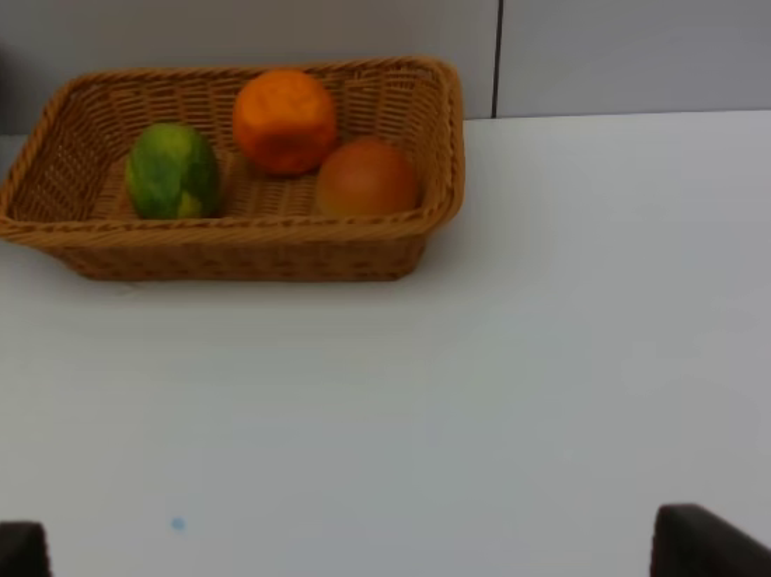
Question: Distance of the orange round fruit seen at (x=283, y=118) from the lens, in cm? Answer in a sentence.
Answer: The orange round fruit seen at (x=283, y=118) appears at a camera distance of 56.8 centimetres.

Question: Planning a pinch grasp: is the orange round fruit seen at (x=283, y=118) narrower than the 16 centimetres finger gap? True or false?
Answer: True

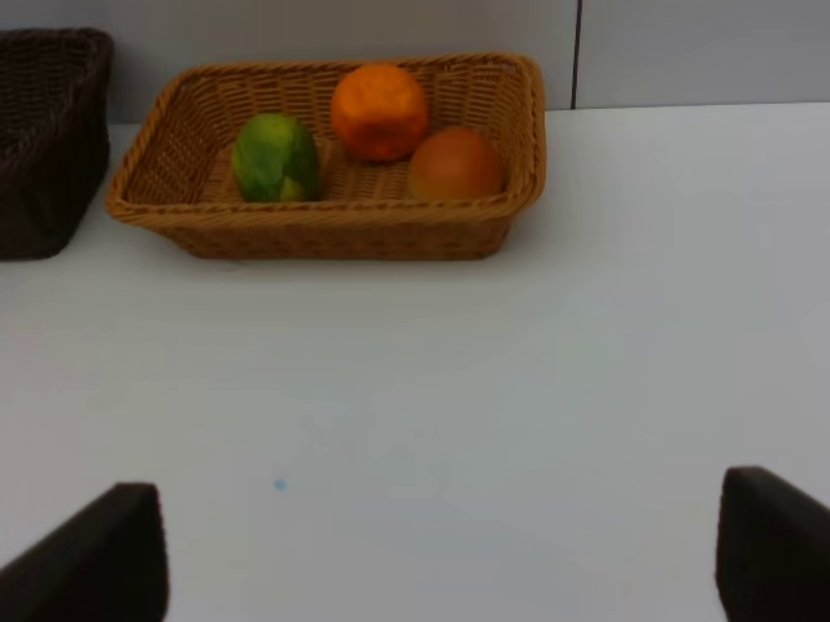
Question: Distance of the dark basket seen at (x=53, y=70) from the lens, in cm? Answer in a sentence.
Answer: The dark basket seen at (x=53, y=70) appears at a camera distance of 60.0 centimetres.

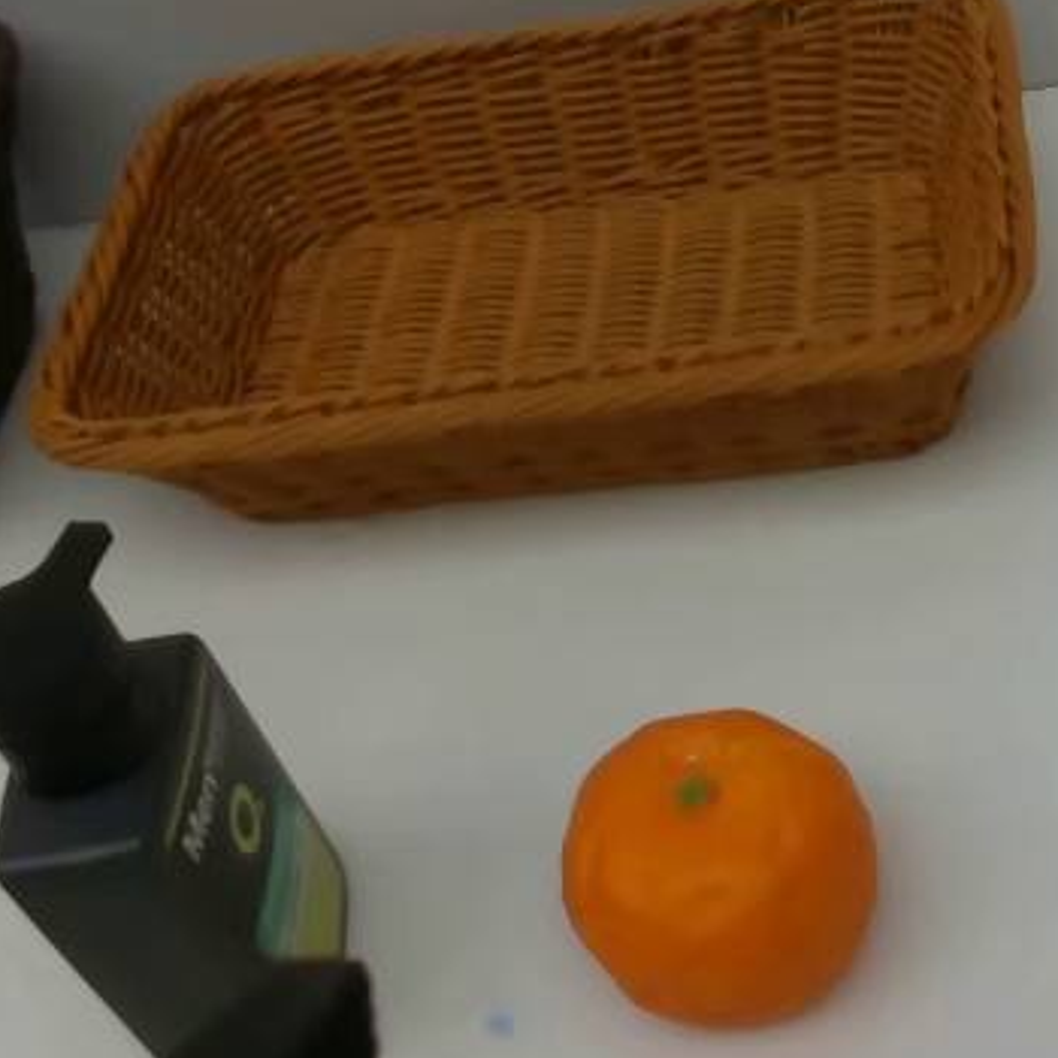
Question: Distance of the fruit from the lens, in cm? Answer in a sentence.
Answer: The fruit appears at a camera distance of 39.1 centimetres.

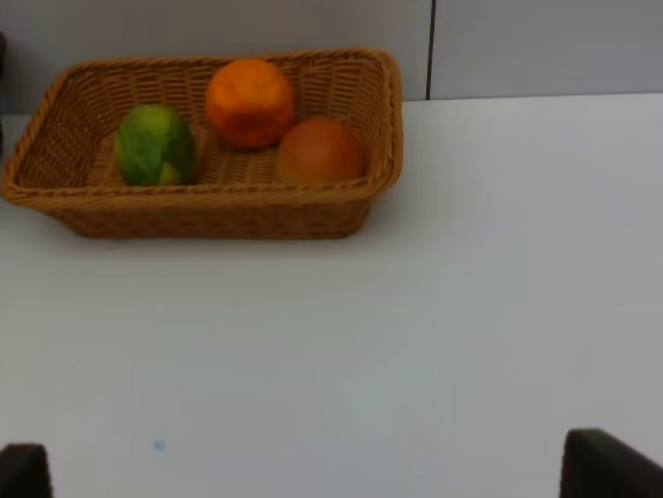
Question: Distance of the tan basket seen at (x=61, y=172) from the lens, in cm? Answer in a sentence.
Answer: The tan basket seen at (x=61, y=172) appears at a camera distance of 57.8 centimetres.

